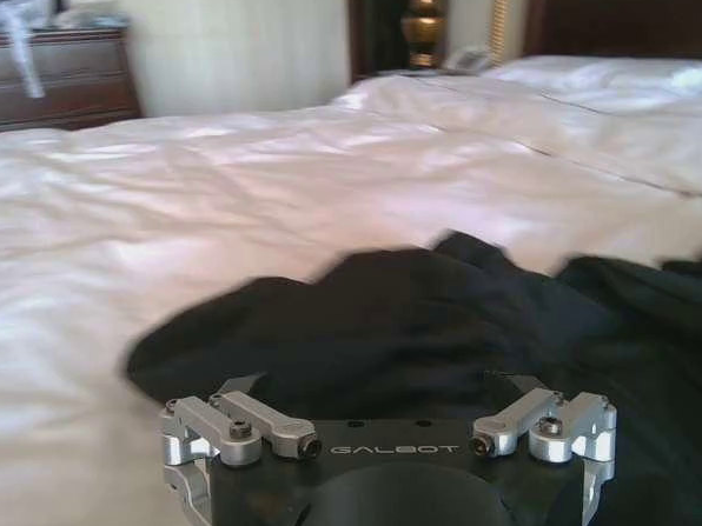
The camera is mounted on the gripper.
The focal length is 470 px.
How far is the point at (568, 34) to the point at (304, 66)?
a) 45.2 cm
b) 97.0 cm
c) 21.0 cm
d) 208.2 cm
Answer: d
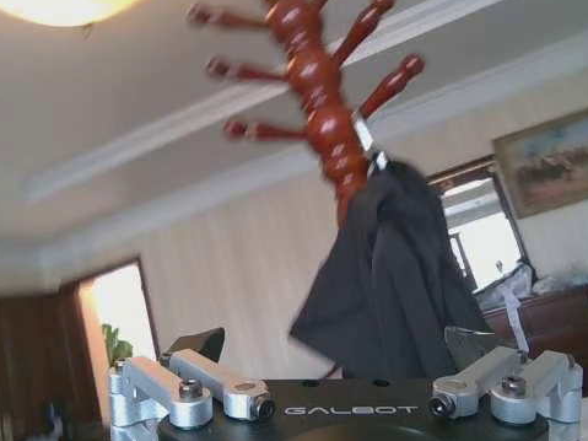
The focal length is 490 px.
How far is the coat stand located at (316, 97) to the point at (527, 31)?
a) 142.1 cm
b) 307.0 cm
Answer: b
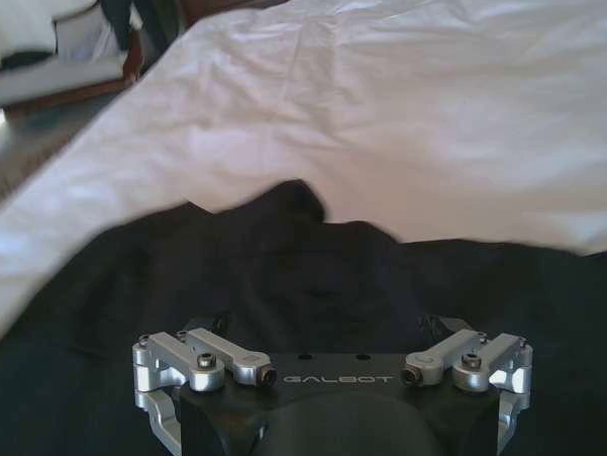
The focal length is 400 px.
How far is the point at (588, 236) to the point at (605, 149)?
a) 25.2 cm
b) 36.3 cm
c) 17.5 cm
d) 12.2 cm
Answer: d
